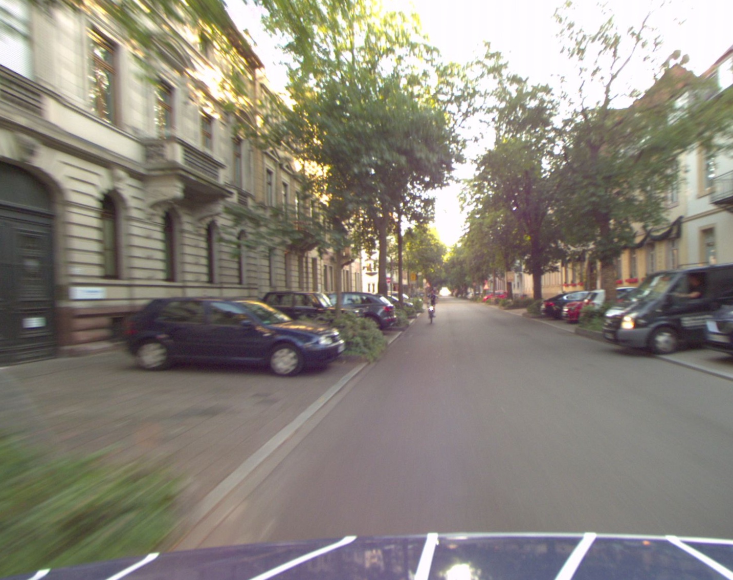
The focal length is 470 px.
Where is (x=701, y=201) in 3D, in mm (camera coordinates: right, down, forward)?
(14806, -3907, 18676)

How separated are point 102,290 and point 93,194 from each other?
7.56ft

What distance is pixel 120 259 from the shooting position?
1341cm

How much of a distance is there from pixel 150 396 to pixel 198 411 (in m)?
1.38

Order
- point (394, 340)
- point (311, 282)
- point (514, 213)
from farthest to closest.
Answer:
point (311, 282) → point (514, 213) → point (394, 340)

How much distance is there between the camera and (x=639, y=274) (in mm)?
25119

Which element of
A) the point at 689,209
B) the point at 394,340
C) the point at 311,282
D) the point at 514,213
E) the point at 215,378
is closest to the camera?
the point at 215,378

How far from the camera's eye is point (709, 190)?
61.1ft

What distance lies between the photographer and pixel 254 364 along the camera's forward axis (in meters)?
8.83

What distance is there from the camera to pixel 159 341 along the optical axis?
919cm

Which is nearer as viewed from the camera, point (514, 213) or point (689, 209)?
point (689, 209)

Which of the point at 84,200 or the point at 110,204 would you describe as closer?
the point at 84,200

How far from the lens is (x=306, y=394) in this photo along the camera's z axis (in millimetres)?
8086

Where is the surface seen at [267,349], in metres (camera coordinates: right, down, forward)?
(-1.70, 1.08, 8.74)

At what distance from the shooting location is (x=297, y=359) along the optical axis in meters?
8.75

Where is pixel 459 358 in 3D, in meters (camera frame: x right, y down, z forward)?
(2.52, 1.79, 11.96)

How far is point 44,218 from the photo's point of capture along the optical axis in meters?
11.3

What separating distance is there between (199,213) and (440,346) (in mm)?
9034

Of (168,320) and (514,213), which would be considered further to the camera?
(514,213)

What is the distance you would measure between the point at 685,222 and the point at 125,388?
22621 millimetres

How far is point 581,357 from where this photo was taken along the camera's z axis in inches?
442

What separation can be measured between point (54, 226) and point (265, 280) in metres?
11.2

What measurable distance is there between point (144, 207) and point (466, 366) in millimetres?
9843
